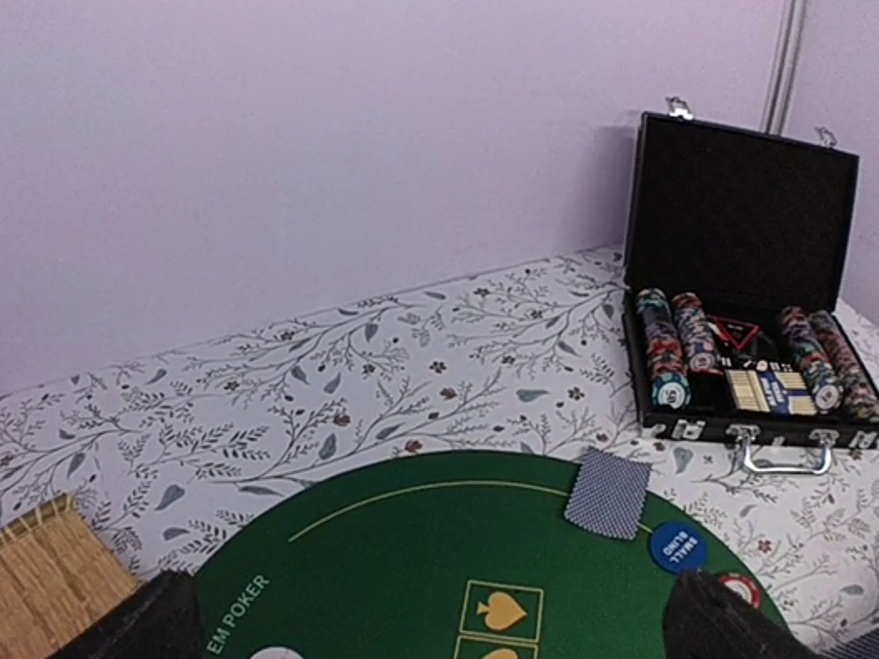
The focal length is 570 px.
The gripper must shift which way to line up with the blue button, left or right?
Horizontally, the blue button is offset from the gripper to the right.
